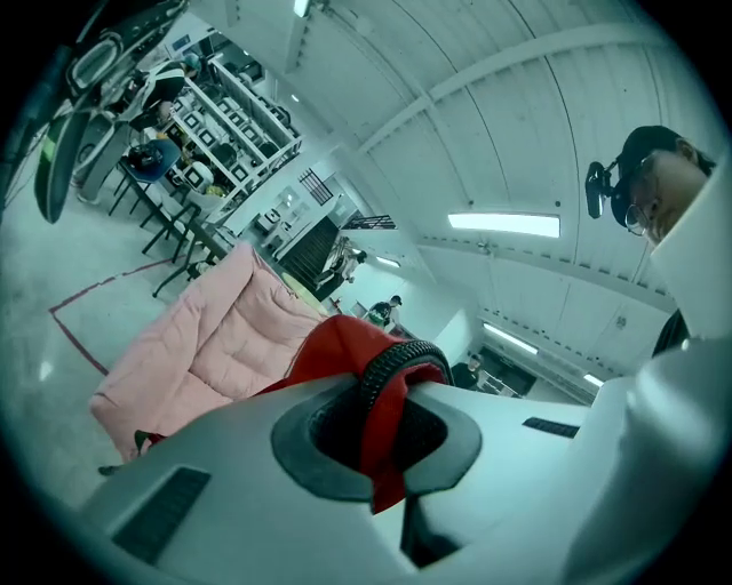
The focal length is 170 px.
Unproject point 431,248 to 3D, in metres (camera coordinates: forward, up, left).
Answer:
(3.204, 0.807, -1.270)

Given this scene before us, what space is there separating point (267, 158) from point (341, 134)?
133.3 cm

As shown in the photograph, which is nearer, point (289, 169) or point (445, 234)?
point (289, 169)

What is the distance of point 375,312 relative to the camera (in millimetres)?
3264

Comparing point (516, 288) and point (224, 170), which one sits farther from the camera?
point (516, 288)

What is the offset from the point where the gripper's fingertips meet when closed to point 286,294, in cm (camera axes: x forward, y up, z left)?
(61.5, 3.3, 36.3)

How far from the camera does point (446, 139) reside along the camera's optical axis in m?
1.462

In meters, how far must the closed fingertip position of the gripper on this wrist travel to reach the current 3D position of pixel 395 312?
3.404

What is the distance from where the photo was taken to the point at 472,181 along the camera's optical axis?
1661 millimetres

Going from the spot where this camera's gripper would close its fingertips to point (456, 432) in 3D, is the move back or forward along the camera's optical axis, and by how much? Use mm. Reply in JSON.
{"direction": "back", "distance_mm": 51}

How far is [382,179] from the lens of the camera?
9.159ft

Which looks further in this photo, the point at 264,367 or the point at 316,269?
the point at 316,269

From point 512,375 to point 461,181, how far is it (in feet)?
16.900

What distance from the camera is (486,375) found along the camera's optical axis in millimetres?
4180

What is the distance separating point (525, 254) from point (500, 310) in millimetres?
1831

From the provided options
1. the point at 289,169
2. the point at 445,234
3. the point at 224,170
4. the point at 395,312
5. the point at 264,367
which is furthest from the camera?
the point at 395,312

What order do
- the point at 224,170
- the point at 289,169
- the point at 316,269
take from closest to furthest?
1. the point at 224,170
2. the point at 289,169
3. the point at 316,269

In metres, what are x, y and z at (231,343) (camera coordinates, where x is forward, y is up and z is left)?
(0.546, -0.205, 0.515)

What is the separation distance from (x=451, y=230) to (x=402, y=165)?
4.366ft

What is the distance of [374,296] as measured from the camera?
5.074 m

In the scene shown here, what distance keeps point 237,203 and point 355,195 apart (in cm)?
596.5

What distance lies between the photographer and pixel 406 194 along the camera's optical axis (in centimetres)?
279.6

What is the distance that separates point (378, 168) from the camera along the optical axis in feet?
8.799

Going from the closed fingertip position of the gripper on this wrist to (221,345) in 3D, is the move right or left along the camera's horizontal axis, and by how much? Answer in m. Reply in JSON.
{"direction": "left", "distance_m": 0.547}

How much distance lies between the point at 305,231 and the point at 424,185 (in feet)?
10.978

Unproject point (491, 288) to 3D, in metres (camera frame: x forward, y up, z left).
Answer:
(2.943, 0.024, -2.425)

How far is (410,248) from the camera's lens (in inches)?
146.71
